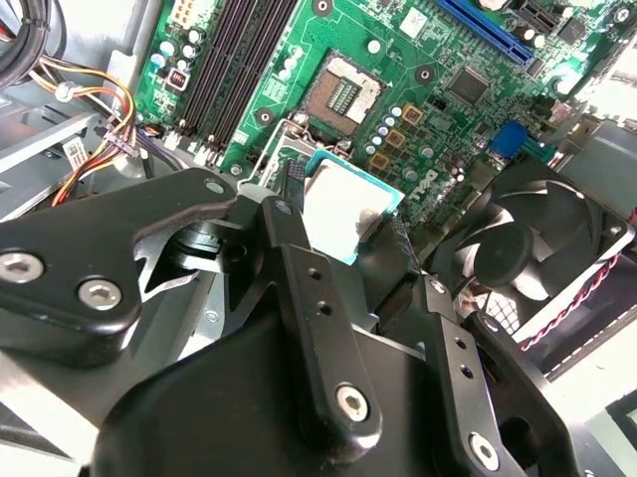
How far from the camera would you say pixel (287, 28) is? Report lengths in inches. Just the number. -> 9.1
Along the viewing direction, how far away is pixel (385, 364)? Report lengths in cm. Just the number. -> 8.5
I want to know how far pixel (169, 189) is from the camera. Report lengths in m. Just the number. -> 0.096
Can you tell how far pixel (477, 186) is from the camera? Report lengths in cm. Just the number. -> 28.0
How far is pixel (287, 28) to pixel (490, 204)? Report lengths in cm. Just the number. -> 15.9
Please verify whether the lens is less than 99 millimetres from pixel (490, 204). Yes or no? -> no
